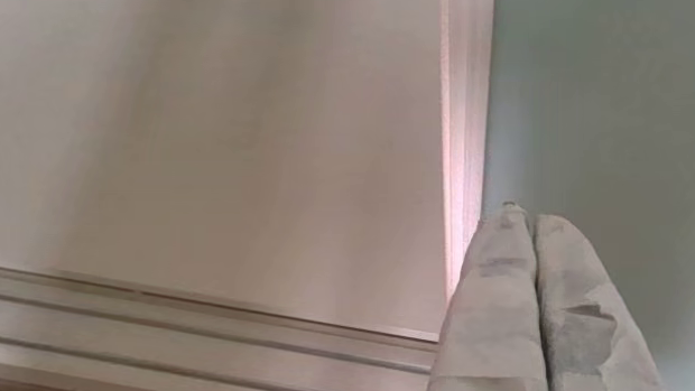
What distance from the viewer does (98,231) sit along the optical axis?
29.77 inches

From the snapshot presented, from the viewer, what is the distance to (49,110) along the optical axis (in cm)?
84.0

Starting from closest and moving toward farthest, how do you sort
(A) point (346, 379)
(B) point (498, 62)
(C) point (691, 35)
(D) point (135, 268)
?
(C) point (691, 35) → (B) point (498, 62) → (A) point (346, 379) → (D) point (135, 268)

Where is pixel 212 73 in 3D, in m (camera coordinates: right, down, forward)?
(-0.144, -0.131, 0.842)

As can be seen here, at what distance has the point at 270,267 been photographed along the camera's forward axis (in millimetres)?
713

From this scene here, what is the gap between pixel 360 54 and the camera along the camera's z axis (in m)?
0.83

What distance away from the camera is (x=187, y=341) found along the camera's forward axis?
27.03 inches

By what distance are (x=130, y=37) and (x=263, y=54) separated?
6.11 inches

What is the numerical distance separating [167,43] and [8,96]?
176mm

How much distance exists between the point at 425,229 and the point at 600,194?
16.89 inches

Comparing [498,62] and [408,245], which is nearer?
[498,62]

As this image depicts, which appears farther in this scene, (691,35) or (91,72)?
(91,72)

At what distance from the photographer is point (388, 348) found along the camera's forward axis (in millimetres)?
659

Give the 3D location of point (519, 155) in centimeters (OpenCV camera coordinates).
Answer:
(6.4, -1.5, 26.7)

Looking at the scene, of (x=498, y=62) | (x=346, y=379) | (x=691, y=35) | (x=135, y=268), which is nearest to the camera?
(x=691, y=35)

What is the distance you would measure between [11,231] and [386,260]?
0.37 meters

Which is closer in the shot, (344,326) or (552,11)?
(552,11)

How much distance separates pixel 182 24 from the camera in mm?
884

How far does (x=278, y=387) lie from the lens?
0.65 metres

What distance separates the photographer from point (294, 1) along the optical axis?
88.4 cm

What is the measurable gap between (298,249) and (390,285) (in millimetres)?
98

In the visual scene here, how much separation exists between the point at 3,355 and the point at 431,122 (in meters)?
0.45

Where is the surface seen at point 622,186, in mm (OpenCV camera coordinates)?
(106, -4, 269)
